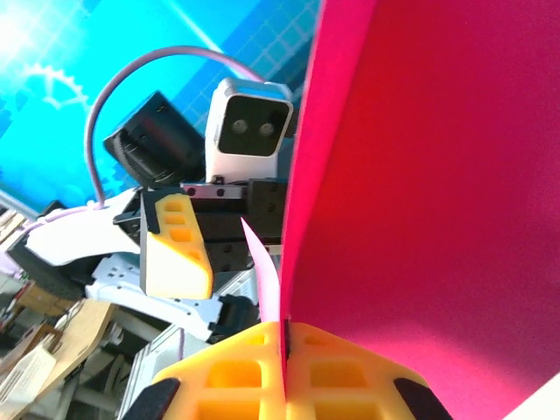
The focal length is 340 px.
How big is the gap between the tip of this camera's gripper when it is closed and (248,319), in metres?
0.47

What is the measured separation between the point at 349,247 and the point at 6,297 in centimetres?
352.4

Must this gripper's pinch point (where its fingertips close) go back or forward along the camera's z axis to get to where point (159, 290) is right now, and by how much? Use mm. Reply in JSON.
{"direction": "forward", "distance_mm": 73}

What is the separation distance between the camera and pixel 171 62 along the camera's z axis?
0.65 meters

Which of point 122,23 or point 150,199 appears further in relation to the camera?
point 122,23

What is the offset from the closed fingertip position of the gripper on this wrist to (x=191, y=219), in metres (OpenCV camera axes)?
(-0.049, -0.032, 0.090)

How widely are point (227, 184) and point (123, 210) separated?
6.48 inches

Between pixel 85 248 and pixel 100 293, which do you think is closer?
pixel 85 248

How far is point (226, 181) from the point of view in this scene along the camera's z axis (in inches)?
9.71

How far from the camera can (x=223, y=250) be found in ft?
0.79

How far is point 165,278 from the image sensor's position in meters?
0.16

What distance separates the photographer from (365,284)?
5.88 inches

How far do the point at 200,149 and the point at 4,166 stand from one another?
0.69m

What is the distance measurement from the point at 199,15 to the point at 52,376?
1669 mm

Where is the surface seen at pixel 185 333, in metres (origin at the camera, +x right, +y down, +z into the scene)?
(-0.230, 0.287, 0.815)

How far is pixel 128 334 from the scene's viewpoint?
1.69 m

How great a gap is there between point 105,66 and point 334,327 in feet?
2.31

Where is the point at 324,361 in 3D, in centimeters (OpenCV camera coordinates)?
(0.9, 3.0, 6.9)

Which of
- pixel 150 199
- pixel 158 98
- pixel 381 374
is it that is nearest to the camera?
pixel 381 374

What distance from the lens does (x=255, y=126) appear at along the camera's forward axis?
21.4 cm

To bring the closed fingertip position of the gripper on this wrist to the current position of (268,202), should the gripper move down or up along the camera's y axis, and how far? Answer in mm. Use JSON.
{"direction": "up", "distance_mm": 42}

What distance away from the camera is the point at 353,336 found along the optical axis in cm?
15.0

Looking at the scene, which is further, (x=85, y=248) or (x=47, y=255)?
(x=47, y=255)

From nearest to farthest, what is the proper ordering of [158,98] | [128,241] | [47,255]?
[158,98] → [128,241] → [47,255]

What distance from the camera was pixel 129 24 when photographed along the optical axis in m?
0.62

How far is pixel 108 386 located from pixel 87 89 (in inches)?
71.61

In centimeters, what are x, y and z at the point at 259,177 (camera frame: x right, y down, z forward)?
(-1.6, -2.6, 24.9)
